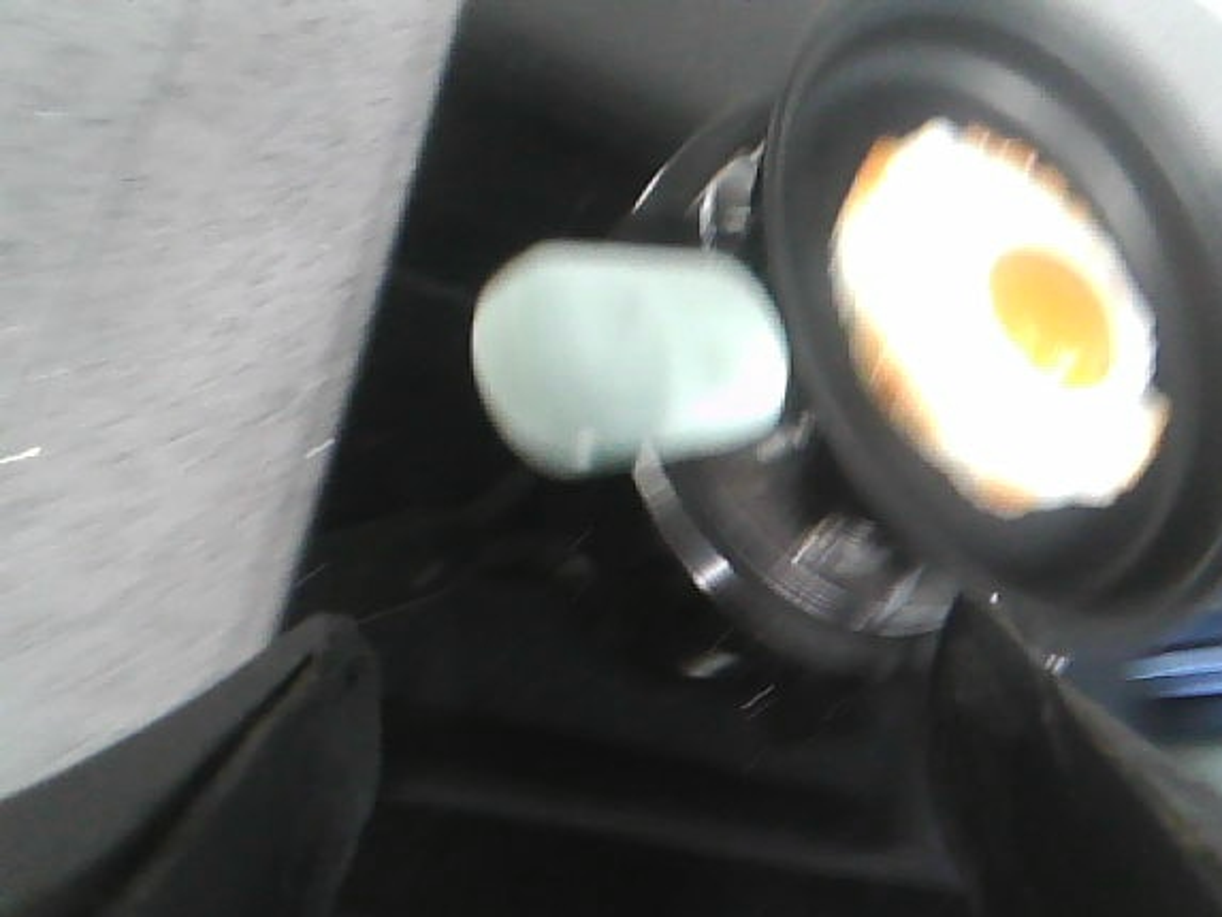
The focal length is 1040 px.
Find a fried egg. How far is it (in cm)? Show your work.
Pixel: (997, 318)
Endpoints: (865, 157), (1126, 490)
Apparent size = √((1126 − 865)² + (490 − 157)²) = 423 px
Actual size ≈ 11.1 cm
Distance = focal length × actual size / apparent size = 1040 × 11.1 / 423 = 27.3 cm
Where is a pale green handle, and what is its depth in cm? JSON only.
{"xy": [613, 350], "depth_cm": 15.8}
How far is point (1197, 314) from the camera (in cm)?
29.7
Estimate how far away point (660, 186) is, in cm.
30.0
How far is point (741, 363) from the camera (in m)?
0.183
